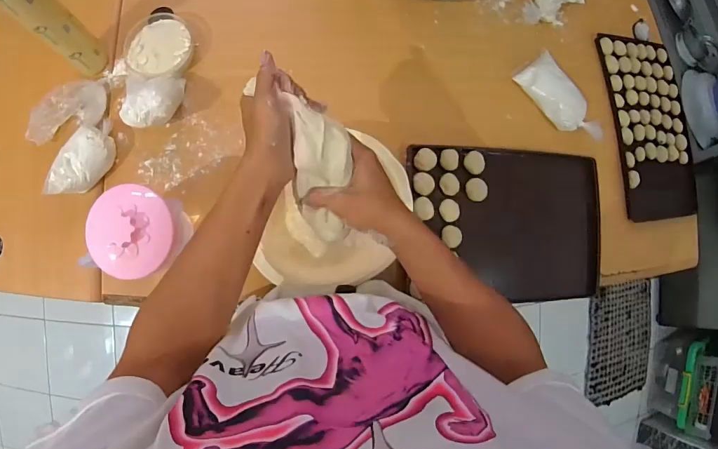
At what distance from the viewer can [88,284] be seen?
1.938 feet

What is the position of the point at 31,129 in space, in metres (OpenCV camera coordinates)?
(-0.542, -0.156, 0.558)

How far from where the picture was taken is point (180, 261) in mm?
358

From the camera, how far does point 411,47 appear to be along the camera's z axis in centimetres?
68.9

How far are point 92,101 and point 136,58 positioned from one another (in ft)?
0.346

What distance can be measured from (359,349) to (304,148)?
0.623 ft

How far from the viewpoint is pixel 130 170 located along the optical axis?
2.004ft

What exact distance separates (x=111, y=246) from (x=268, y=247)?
0.232 metres

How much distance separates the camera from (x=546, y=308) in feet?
4.665

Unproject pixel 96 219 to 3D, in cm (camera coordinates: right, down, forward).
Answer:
(-31.5, -0.2, 45.4)

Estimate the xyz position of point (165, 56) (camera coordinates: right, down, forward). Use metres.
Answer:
(-0.302, -0.272, 0.606)

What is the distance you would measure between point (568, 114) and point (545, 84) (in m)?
0.065

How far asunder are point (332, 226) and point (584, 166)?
0.509 m

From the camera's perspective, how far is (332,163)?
405mm

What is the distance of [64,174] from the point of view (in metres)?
0.549

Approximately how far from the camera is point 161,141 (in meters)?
0.622

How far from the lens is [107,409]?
0.820ft
